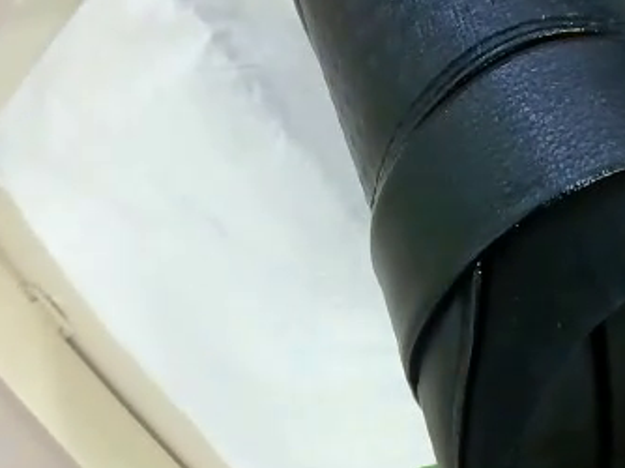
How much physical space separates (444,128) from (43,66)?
22.1 centimetres

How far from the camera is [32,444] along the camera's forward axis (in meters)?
0.389

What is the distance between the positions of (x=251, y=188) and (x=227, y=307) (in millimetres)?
63

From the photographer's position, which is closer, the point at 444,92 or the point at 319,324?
the point at 444,92

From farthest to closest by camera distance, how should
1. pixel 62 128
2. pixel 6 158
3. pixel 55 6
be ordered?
pixel 6 158 → pixel 62 128 → pixel 55 6

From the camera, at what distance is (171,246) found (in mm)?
283

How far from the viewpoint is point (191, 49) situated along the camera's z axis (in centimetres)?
22.6

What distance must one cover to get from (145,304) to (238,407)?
0.218 ft

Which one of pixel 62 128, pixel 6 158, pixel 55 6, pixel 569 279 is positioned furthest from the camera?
pixel 6 158

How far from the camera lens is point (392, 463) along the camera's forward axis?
0.284m

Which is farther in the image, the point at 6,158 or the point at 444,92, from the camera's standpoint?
the point at 6,158

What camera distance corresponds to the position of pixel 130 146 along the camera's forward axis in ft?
0.870

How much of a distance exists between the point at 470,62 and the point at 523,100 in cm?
1.1

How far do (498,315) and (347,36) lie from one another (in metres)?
0.059

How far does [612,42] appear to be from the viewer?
9.3cm

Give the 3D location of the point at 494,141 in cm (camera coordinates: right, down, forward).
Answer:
(2.5, -1.3, 9.1)

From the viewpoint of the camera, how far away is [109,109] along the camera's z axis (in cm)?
26.0

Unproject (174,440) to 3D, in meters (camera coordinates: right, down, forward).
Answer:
(-0.081, 0.118, 0.377)

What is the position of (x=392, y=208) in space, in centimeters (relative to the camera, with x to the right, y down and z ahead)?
(1.2, -0.4, 10.5)

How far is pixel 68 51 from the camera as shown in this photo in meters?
0.256

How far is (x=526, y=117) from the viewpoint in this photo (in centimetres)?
9.0

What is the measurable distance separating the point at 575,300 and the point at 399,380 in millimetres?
180

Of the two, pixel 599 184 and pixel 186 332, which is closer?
pixel 599 184
